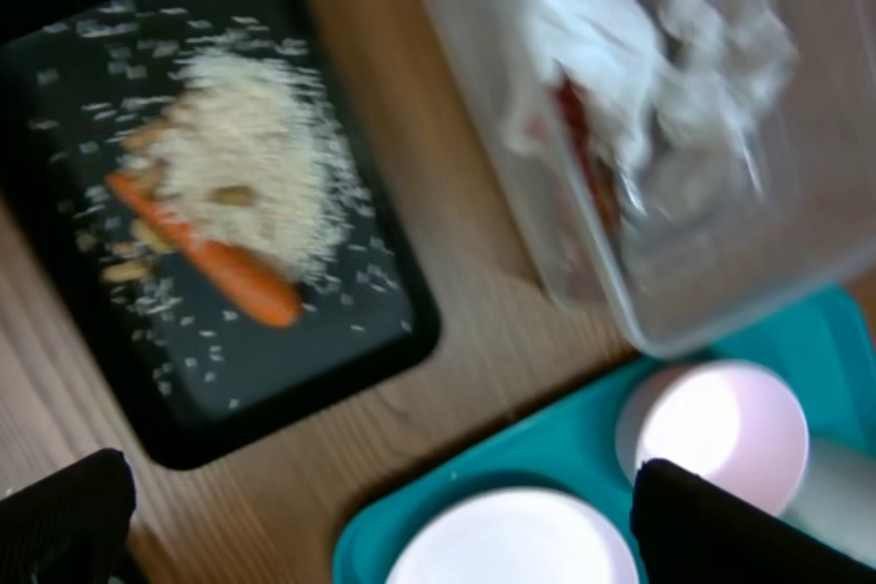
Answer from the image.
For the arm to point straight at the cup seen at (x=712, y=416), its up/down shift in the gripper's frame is 0.168 metres down.
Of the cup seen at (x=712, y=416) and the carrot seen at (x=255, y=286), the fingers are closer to the carrot.
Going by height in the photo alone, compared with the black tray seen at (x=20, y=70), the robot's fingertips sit lower.
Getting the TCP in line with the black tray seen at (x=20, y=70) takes 0.205 metres to the left and 0.056 metres up.
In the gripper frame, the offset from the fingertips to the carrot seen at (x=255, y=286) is 0.074 metres to the left, 0.058 metres down and 0.203 metres forward.
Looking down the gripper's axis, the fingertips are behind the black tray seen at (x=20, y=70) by 0.247 metres.
